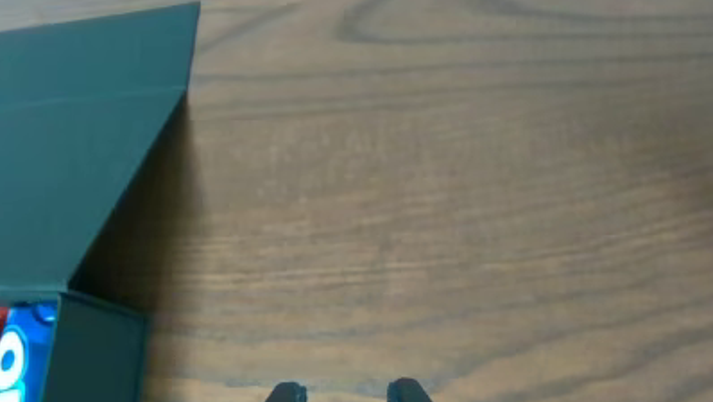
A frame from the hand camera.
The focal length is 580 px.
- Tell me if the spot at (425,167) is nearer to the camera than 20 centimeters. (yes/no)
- no
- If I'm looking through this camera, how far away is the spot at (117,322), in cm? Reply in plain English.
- Roughly 32.9 centimeters from the viewpoint.
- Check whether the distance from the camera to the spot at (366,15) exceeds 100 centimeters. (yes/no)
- no
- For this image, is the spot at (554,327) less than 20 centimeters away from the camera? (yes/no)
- no
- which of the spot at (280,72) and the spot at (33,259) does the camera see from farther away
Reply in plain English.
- The spot at (280,72) is more distant.
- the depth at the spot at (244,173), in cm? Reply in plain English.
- The spot at (244,173) sits about 38.5 centimeters away.
